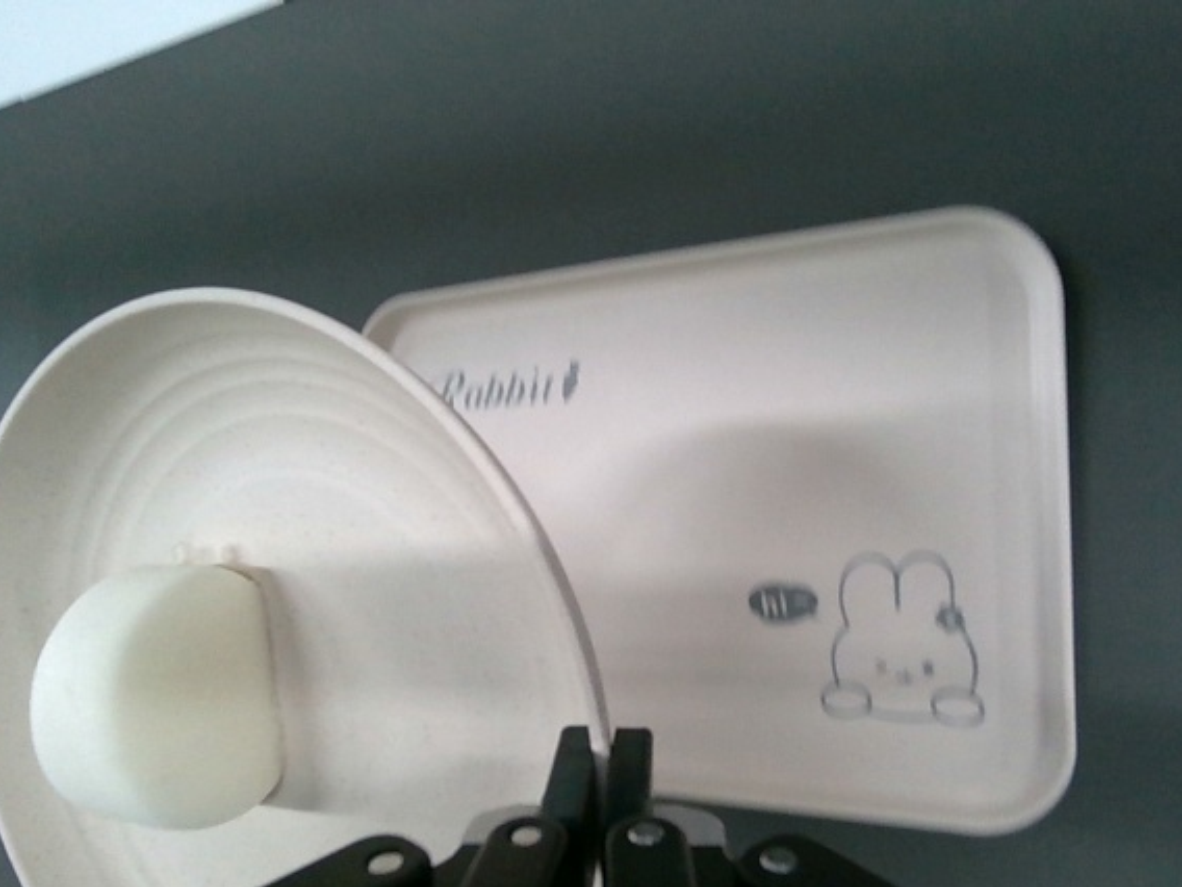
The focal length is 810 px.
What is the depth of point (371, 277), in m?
0.388
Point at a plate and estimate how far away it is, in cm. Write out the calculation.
Location: (783, 448)
Opposite edges: (704, 249), (791, 810)
Size in pixels = √((791 - 704)² + (810 - 249)²) = 568 px
Real size ≈ 22.7 cm
Depth = focal length · real size / size in pixels = 810 · 22.7 / 568 = 32.4 cm
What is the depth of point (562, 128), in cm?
34.5
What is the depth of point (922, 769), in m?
0.300
